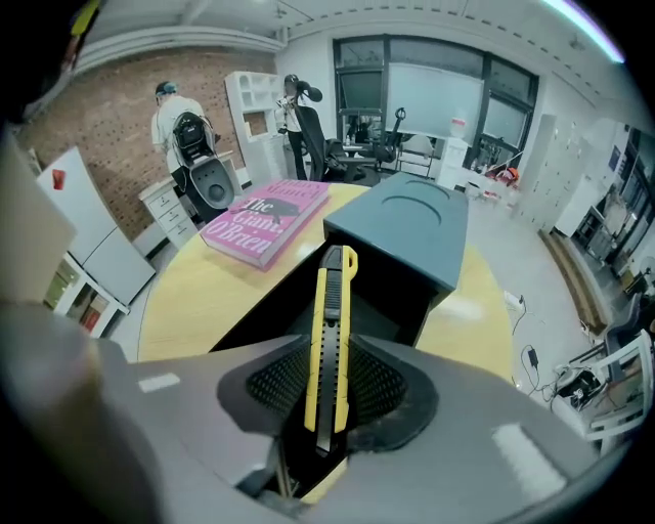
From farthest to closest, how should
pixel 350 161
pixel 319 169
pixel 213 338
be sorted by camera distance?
pixel 319 169 > pixel 350 161 > pixel 213 338

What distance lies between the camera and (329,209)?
0.303 meters

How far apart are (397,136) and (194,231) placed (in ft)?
11.701

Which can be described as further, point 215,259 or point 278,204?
point 278,204

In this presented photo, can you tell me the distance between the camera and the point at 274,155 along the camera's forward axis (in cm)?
210.0

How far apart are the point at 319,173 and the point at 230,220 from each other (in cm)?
91.8

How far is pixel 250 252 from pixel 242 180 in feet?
9.789

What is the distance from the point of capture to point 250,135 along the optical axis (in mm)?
1889

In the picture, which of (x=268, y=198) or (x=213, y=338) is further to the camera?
(x=268, y=198)

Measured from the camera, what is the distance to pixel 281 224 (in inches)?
9.04

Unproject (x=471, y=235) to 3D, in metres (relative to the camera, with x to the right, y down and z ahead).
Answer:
(1.531, -0.258, 1.312)

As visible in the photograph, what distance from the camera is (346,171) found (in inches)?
35.80

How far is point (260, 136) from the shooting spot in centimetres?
223.3

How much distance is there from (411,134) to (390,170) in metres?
0.821

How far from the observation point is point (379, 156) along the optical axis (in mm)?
1968

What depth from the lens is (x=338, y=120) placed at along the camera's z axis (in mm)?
2417

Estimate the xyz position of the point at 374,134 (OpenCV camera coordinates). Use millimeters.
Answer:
(841, -2368, 2387)

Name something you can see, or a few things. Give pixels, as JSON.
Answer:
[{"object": "person", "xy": [166, 108]}, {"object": "open black box", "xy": [409, 298]}]
